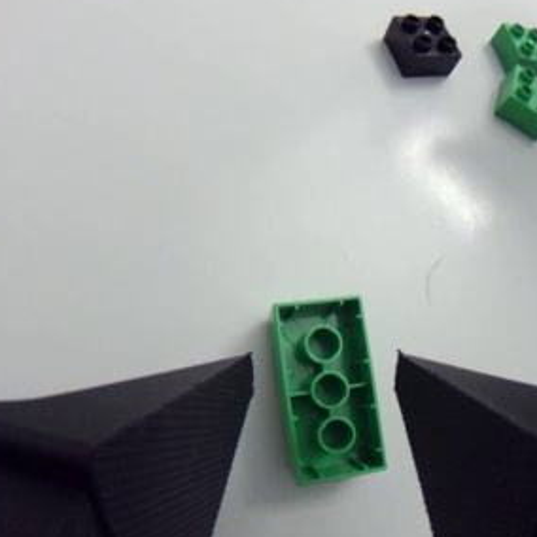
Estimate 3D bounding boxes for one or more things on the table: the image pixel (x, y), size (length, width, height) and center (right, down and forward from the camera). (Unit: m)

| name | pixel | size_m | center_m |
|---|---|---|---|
| green toy brick | [322, 356] | [0.064, 0.033, 0.025] | [0.020, 0.044, 0.151] |

